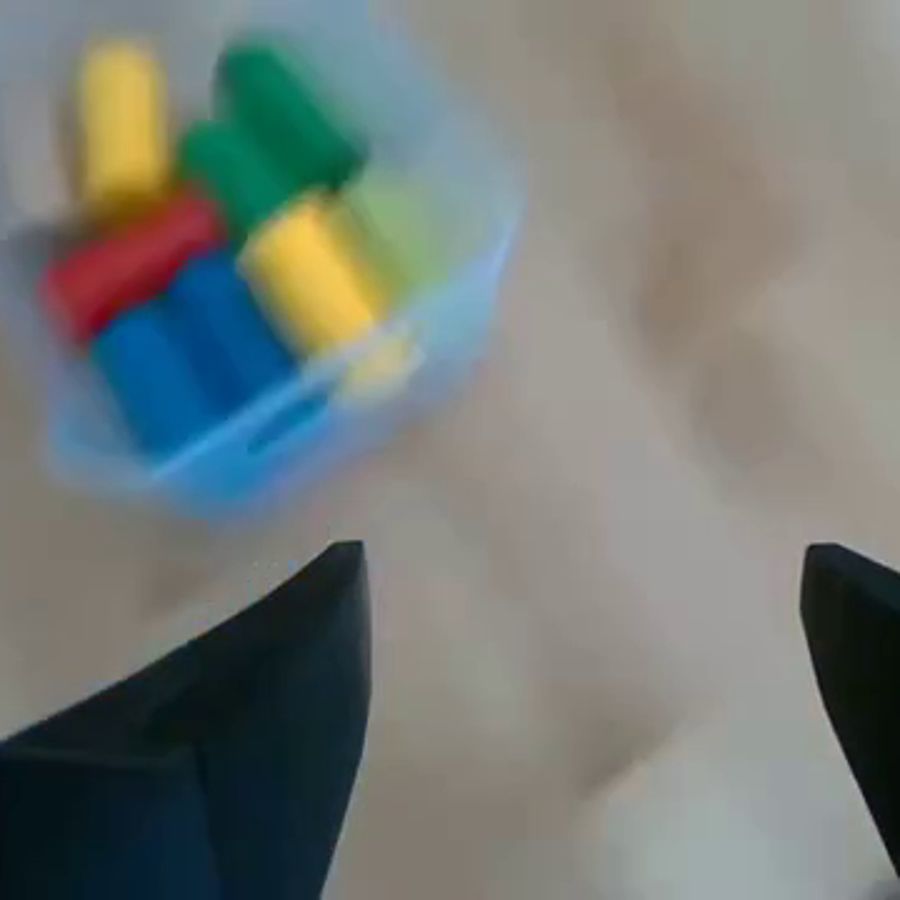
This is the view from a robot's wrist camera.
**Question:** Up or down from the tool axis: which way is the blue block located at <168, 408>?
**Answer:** down

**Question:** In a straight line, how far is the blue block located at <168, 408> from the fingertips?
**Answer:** 18.9 cm

